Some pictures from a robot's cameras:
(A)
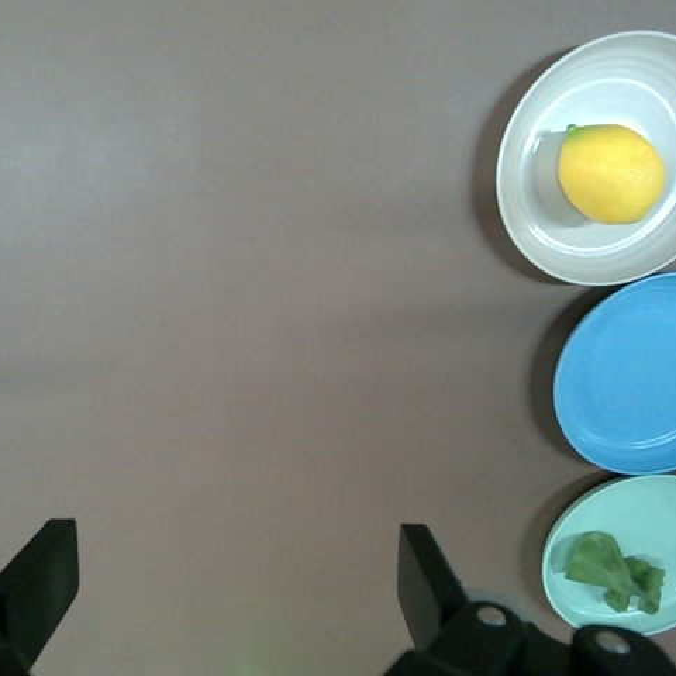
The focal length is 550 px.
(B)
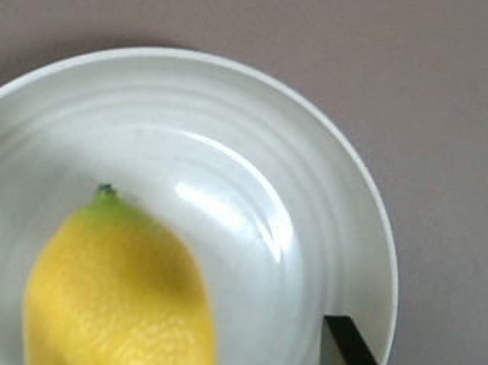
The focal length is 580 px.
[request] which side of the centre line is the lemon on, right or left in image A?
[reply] right
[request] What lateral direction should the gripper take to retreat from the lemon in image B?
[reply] right
